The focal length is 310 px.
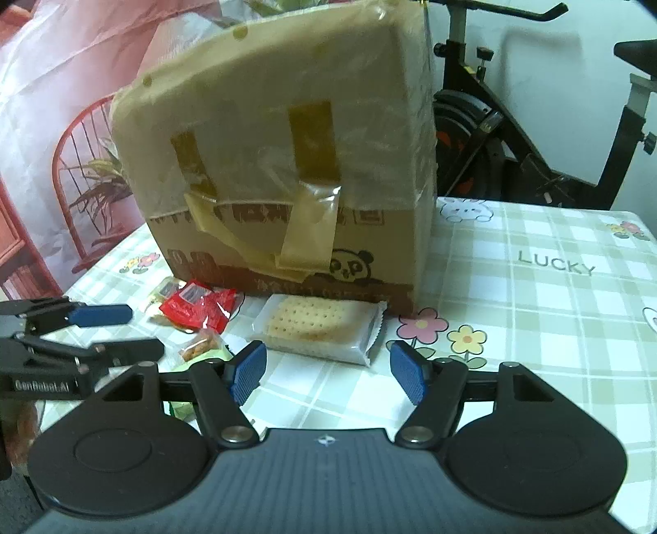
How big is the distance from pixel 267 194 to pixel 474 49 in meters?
1.165

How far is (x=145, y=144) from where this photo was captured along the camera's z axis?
0.716 feet

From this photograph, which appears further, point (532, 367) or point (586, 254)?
point (586, 254)

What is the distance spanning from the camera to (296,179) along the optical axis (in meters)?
0.192

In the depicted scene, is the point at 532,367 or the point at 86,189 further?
the point at 86,189

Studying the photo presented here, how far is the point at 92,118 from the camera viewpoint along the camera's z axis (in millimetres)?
463

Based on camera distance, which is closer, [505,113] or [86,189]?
[86,189]

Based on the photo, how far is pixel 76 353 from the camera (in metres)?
0.126

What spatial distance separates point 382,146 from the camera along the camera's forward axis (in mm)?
161

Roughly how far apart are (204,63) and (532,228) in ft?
1.194

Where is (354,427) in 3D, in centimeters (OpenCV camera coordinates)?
(1.7, 9.9, 17.6)

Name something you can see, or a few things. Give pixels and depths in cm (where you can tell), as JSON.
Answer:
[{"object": "black exercise bike", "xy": [492, 123], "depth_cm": 71.2}, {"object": "red wire chair", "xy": [78, 164]}, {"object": "table", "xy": [534, 312], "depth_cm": 20.9}, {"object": "white wall", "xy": [545, 78], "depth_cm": 66.5}, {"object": "pink translucent sheet", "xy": [81, 53]}]

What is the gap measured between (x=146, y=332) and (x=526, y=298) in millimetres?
375

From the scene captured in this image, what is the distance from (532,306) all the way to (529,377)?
0.182m

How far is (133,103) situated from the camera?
0.188 m

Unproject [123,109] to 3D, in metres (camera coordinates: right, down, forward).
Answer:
(-0.180, -0.143, 0.197)

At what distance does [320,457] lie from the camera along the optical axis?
50mm

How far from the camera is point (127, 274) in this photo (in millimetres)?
401
